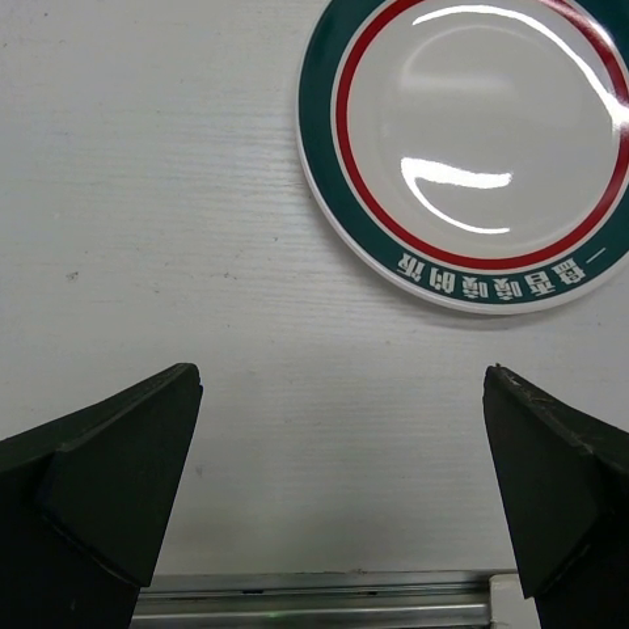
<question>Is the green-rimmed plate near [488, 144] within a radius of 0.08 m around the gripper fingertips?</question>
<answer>No.</answer>
